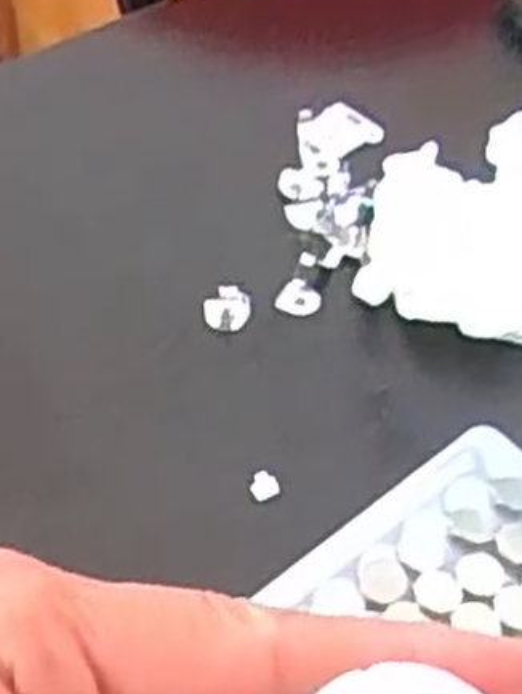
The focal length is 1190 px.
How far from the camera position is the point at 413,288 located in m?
0.347

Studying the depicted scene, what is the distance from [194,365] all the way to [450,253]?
7.9 cm

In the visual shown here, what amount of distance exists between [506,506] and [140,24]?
9.03 inches

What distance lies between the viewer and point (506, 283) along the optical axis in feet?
1.127

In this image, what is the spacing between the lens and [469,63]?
42.9cm

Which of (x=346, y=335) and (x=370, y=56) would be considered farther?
(x=370, y=56)

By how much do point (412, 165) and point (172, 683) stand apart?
0.212 meters

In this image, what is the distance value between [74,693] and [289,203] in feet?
0.757

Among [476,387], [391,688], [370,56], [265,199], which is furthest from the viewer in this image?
[370,56]

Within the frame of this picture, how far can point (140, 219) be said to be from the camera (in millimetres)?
373

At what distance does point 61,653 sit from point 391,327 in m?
0.195

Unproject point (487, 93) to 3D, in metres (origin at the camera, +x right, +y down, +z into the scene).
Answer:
(0.076, -0.085, 0.427)

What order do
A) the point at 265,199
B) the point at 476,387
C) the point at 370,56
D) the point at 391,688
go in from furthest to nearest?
the point at 370,56, the point at 265,199, the point at 476,387, the point at 391,688

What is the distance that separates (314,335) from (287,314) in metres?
0.010

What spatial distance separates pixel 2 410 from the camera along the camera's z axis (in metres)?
0.342

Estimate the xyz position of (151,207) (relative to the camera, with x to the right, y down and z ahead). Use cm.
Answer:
(-3.5, -4.4, 37.7)

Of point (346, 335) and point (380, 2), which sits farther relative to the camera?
point (380, 2)

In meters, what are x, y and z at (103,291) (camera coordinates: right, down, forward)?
(-0.048, -0.016, 0.358)

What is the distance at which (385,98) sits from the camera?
418mm

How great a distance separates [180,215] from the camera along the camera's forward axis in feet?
1.230

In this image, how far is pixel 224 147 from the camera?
1.293 ft

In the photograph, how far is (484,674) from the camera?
0.178 metres

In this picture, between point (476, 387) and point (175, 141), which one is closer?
point (476, 387)
